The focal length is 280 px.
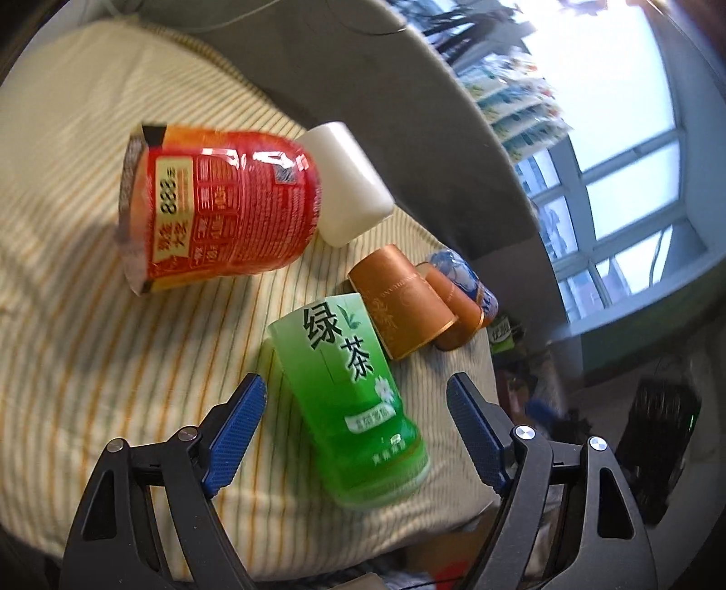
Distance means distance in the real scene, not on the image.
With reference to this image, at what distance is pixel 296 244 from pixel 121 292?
102mm

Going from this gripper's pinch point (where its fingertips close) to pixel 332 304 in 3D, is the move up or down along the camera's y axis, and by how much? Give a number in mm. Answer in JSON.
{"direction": "up", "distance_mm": 34}

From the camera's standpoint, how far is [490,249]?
563mm

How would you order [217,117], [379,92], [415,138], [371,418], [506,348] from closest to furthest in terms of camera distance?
1. [371,418]
2. [217,117]
3. [379,92]
4. [415,138]
5. [506,348]

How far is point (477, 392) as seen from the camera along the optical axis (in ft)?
0.312

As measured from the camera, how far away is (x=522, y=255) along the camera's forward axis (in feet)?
1.866

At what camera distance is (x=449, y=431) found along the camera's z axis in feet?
0.925

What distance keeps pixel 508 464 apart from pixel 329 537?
14.4cm

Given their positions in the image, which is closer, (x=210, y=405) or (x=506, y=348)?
(x=210, y=405)

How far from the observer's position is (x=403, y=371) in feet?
0.852

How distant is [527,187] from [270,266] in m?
1.575

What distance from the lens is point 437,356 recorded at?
0.324 meters

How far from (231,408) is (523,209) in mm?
569

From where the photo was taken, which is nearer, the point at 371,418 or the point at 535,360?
the point at 371,418

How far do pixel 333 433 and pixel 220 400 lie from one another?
0.064m

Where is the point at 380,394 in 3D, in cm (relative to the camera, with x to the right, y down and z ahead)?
(1.2, 4.8, 13.9)

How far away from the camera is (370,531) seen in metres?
0.158

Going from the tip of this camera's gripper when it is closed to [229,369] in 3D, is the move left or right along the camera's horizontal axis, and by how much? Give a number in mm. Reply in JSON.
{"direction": "left", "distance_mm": 72}

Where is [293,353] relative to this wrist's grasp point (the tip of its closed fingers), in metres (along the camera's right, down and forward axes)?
(-0.033, -0.008, 0.012)

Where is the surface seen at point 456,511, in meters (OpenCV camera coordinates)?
(0.113, 0.239, 0.239)

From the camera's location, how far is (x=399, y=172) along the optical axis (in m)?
0.416

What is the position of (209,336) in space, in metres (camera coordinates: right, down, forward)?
(-0.083, 0.020, 0.142)

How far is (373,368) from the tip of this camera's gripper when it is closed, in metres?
0.016

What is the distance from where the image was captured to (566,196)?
1181mm

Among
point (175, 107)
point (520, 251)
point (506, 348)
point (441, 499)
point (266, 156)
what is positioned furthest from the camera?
point (506, 348)

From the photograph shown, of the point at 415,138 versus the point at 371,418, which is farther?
the point at 415,138
